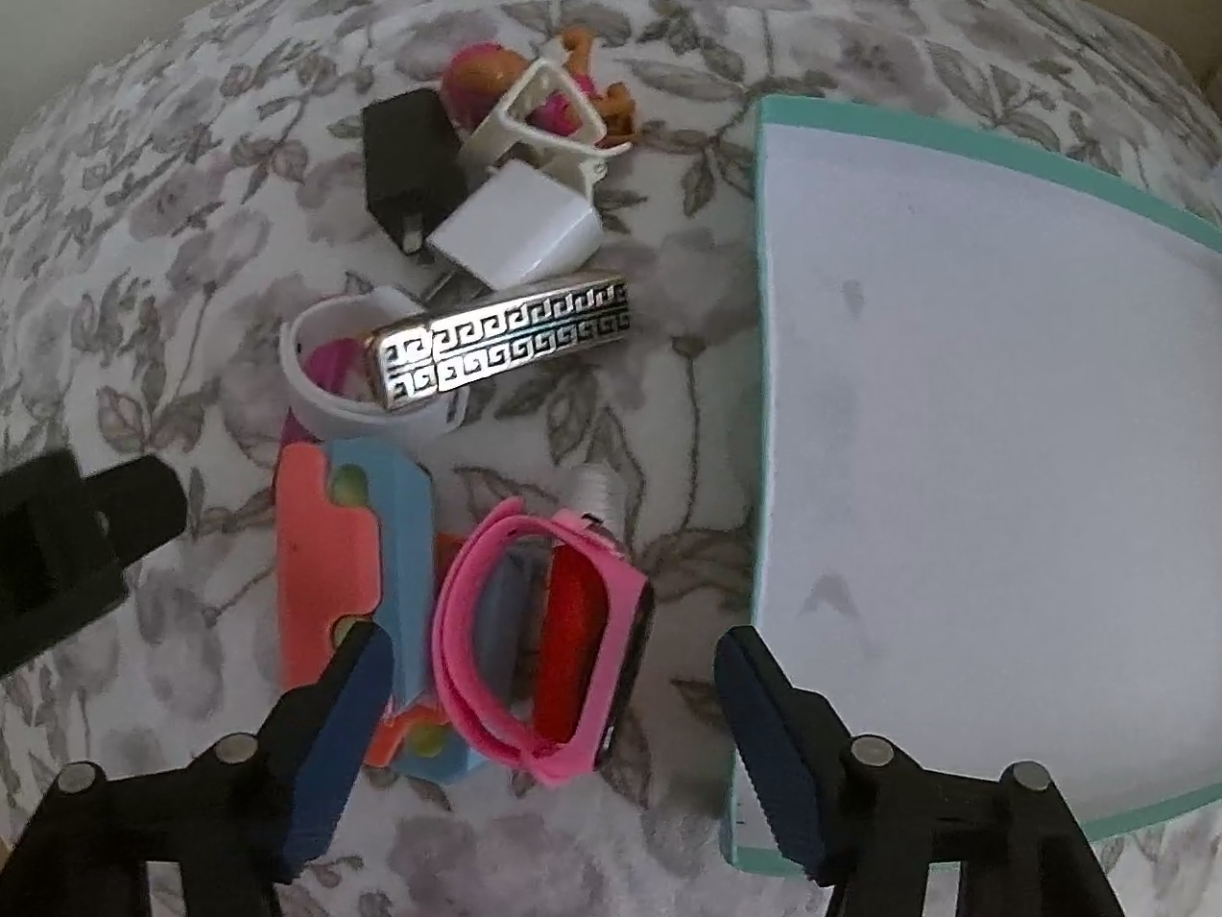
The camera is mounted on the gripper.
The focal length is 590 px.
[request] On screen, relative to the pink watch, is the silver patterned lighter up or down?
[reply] up
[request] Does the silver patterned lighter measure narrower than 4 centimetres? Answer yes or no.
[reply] yes
